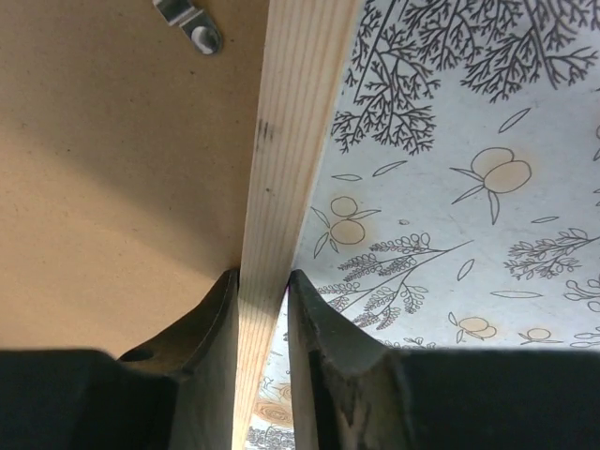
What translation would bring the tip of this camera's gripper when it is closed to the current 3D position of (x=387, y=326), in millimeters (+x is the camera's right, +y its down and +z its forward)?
(48, 20, 15)

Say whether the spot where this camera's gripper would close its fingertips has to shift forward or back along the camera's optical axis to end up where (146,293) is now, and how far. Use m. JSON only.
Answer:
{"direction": "forward", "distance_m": 0.026}

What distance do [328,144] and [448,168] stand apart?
0.032 metres

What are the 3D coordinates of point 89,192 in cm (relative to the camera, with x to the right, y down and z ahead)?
(-7.3, -1.1, 13.5)

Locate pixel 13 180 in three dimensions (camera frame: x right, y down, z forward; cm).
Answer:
(-10.5, -1.6, 13.9)

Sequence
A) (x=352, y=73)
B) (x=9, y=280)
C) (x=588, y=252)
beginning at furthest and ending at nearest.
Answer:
(x=9, y=280) > (x=588, y=252) > (x=352, y=73)

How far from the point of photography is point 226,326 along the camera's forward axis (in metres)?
0.090

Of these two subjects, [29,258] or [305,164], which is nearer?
[305,164]

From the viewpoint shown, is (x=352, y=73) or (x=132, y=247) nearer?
(x=352, y=73)

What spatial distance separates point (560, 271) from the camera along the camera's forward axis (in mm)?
124

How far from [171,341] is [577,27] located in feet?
0.327

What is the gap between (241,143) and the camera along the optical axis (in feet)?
0.356

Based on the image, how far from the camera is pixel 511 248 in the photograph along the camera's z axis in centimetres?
12.2

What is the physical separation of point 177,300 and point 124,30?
113 millimetres

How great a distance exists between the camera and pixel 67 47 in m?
0.097

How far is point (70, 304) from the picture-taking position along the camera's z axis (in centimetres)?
19.9

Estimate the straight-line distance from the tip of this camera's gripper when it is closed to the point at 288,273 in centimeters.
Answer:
1.2

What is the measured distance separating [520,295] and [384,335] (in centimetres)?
5.4

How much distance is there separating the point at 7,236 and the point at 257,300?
11.6 cm

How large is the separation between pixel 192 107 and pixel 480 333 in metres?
0.127

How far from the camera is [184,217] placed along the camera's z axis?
5.27 inches

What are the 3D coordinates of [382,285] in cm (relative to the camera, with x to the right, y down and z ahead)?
(2.9, 2.2, 14.7)

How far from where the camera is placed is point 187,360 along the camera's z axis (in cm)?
6.8

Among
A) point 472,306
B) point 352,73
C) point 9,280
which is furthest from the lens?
point 9,280

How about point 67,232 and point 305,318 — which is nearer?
point 305,318

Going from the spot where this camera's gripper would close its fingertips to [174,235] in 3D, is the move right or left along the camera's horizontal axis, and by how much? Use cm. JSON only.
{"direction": "left", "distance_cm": 3.2}

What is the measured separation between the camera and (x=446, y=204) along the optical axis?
0.382ft
